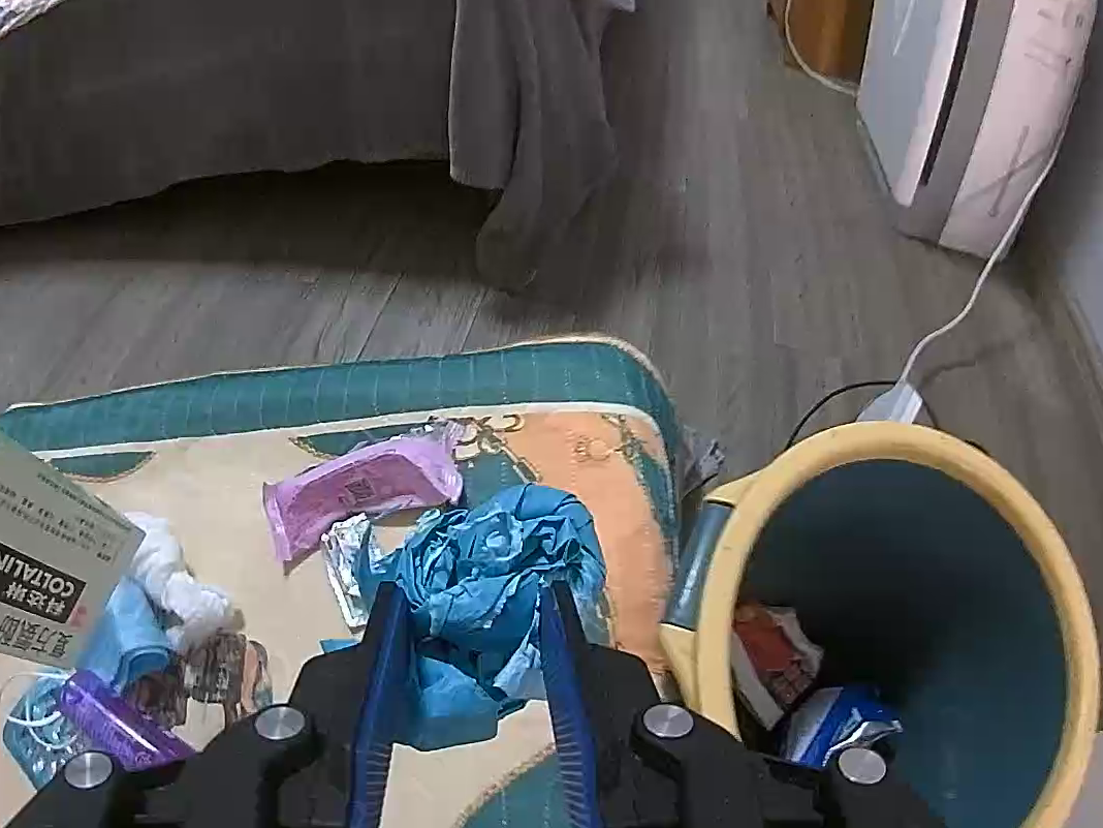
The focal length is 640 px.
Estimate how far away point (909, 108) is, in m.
0.66
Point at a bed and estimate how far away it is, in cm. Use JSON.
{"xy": [277, 13], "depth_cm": 59.2}
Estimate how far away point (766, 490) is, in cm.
27.4
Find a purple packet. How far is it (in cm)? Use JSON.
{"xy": [359, 494], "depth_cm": 34.0}
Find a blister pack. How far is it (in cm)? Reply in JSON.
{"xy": [346, 561], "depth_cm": 32.6}
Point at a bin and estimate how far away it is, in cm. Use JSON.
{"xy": [896, 448], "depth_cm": 28.8}
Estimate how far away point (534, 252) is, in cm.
77.3
